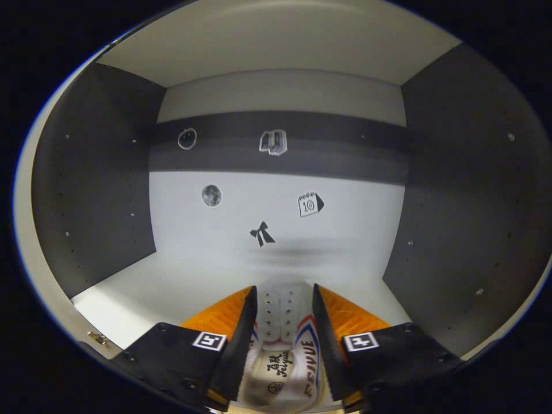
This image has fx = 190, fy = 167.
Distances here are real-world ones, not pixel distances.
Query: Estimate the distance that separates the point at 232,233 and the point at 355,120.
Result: My estimate is 0.301 m.
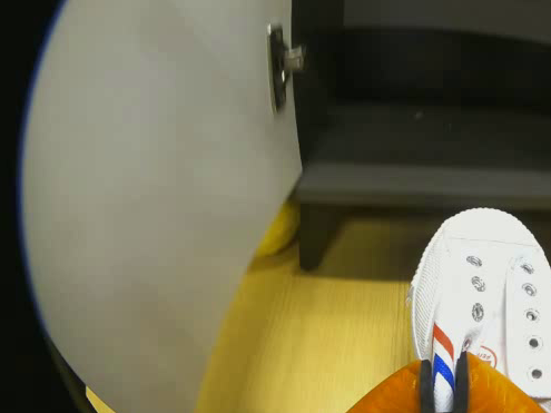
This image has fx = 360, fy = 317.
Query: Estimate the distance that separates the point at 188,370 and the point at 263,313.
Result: My estimate is 0.206 m.
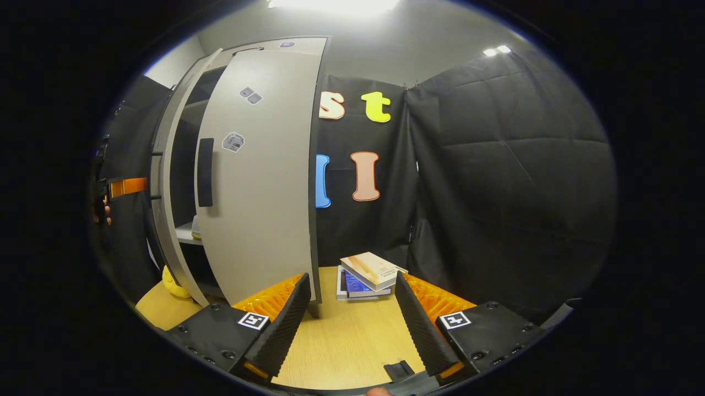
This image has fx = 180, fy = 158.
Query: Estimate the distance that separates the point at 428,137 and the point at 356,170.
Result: My estimate is 0.463 m.
